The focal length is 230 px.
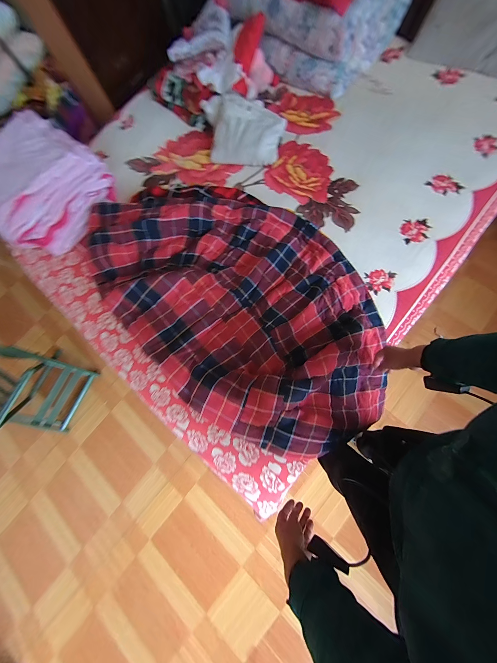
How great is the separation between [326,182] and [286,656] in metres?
1.871

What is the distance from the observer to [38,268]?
981 millimetres

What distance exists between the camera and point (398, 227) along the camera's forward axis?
2.808ft

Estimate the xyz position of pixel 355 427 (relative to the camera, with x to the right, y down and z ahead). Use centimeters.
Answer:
(32.4, 29.0, 69.6)

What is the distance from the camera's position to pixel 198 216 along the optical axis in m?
0.835

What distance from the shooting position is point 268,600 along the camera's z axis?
95.0 cm

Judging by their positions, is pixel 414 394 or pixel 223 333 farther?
pixel 414 394

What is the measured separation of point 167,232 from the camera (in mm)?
856

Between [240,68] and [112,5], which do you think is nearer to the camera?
[240,68]

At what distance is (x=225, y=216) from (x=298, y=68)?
77.7 centimetres

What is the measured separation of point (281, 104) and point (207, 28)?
381 mm

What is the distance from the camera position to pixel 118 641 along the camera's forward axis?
975mm

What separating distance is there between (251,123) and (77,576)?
2121mm

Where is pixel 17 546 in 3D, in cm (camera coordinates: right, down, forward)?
(-109.6, 102.3, 109.2)

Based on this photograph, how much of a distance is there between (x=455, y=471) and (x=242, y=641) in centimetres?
133.7

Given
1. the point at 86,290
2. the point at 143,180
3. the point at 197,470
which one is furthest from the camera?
the point at 197,470

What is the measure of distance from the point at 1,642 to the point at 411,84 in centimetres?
305.3

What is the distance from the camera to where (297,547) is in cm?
43.2

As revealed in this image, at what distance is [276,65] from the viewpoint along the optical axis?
100.9cm

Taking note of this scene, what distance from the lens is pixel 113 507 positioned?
111.8 centimetres

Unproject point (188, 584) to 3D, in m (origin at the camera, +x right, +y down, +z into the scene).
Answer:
(-0.265, 1.108, 1.006)

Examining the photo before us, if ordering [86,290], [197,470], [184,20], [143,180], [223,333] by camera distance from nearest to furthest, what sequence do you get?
1. [223,333]
2. [86,290]
3. [143,180]
4. [197,470]
5. [184,20]

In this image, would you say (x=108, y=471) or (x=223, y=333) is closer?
(x=223, y=333)
